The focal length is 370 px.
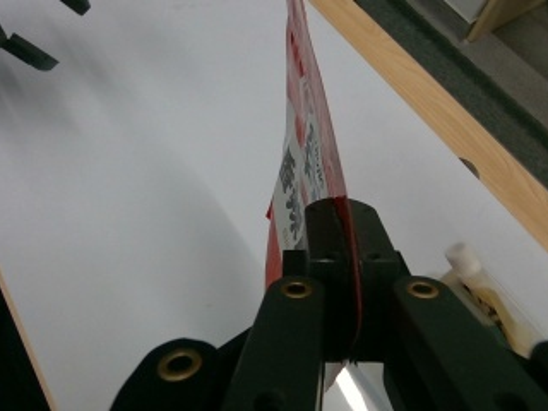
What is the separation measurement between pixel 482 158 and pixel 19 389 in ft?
1.940

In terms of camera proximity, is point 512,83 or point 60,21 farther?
point 512,83

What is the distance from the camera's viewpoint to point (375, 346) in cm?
7.9

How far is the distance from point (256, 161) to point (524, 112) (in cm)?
131.0

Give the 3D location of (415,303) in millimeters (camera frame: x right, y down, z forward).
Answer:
(26, 18, 67)

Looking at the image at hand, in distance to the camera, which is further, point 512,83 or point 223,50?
point 512,83

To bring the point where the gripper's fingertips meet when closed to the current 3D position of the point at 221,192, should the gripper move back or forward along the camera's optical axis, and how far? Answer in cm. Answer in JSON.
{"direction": "forward", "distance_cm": 30.7}

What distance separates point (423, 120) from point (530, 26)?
1500 mm

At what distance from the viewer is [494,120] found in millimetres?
1281

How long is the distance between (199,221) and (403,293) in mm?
349

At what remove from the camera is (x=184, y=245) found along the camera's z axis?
391 mm

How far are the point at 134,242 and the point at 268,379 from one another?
1.202 ft

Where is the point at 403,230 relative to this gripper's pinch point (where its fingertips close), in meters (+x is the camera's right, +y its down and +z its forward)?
(0.127, 0.021, 0.296)

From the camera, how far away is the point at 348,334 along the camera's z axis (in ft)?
0.267

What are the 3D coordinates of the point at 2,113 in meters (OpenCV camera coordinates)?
(-0.310, -0.105, 0.451)

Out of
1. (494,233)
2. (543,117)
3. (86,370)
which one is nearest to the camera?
(86,370)

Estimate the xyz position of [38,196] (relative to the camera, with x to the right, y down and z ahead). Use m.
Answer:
(-0.245, -0.010, 0.408)

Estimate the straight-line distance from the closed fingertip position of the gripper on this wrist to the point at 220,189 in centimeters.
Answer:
32.0

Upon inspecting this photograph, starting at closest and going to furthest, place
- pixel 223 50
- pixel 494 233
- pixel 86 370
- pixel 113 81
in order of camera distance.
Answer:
pixel 86 370, pixel 494 233, pixel 113 81, pixel 223 50

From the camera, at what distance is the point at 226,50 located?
1.685 feet

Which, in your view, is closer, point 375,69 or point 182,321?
point 182,321

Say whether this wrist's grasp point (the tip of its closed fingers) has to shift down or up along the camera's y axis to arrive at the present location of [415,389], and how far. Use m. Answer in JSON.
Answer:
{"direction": "down", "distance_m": 0.026}

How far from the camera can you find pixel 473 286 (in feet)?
0.761

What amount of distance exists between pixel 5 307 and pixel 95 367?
139 mm

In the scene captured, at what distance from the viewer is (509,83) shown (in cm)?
135.9

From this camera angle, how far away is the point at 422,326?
0.061 meters

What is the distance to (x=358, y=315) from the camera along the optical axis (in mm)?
78
